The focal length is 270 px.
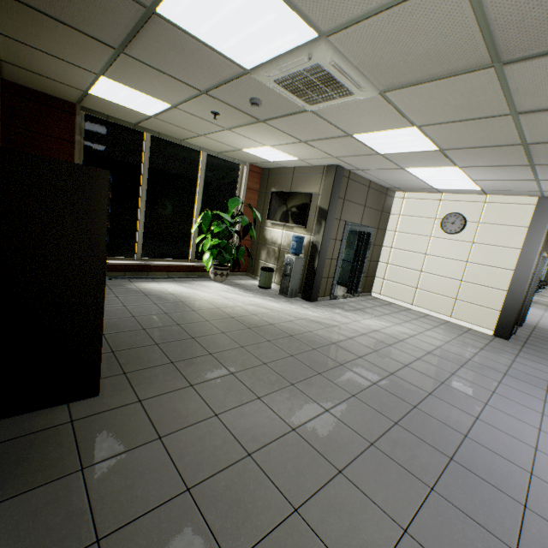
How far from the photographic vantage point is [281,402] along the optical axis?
110 inches

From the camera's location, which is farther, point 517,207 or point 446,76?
point 517,207

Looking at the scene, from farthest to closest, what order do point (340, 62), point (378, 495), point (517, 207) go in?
point (517, 207) > point (340, 62) > point (378, 495)

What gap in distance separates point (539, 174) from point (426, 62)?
3883 mm

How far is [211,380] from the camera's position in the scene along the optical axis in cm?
297

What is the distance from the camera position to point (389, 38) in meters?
2.11

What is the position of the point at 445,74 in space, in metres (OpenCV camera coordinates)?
(1.51, -1.76, 2.42)

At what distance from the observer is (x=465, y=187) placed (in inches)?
251

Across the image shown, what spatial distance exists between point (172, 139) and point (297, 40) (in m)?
4.88

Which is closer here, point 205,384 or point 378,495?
point 378,495

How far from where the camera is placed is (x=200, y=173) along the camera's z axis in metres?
7.08

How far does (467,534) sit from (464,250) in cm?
681

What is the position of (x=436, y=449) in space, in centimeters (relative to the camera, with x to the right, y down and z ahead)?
(149, 161, 252)

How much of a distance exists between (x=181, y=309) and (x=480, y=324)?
708cm

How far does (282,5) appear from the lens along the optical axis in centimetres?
197

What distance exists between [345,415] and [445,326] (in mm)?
5258

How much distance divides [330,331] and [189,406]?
10.2 ft

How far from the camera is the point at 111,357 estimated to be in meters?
3.08

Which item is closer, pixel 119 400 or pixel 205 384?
pixel 119 400

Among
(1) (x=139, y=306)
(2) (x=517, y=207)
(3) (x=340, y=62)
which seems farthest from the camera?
(2) (x=517, y=207)

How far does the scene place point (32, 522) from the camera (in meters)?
1.47

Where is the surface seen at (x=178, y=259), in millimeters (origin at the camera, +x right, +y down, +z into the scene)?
(-2543, -376, 7297)

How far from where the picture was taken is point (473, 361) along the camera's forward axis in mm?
4762
